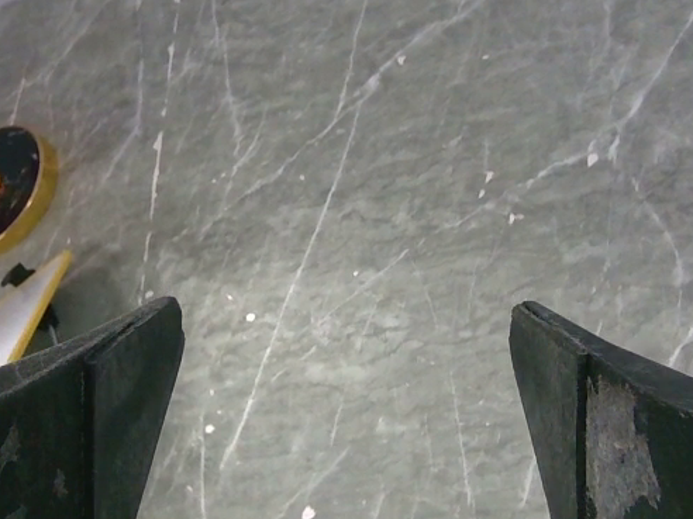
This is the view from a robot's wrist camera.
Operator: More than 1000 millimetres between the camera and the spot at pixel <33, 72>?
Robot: nope
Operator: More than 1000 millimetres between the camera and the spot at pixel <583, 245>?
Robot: nope
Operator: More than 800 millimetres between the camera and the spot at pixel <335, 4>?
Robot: nope
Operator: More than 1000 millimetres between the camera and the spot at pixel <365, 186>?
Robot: nope
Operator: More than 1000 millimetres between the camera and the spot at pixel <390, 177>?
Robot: nope
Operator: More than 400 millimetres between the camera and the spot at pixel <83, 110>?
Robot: yep
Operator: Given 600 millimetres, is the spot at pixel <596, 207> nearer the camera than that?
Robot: yep
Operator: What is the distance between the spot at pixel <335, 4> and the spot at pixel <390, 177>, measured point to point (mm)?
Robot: approx. 211 millimetres
